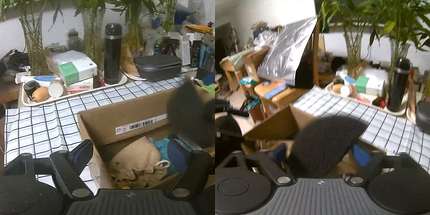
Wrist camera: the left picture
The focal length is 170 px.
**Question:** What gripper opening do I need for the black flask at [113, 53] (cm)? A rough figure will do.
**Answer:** 6 centimetres

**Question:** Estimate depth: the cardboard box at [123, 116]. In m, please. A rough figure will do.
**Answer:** 0.29 metres

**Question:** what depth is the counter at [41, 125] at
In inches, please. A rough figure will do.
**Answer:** 17 inches

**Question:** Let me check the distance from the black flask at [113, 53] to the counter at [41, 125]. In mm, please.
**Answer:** 351 millimetres

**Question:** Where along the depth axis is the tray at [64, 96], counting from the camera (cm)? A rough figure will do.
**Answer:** 55 centimetres

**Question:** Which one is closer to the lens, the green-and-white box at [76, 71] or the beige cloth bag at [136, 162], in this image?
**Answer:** the beige cloth bag

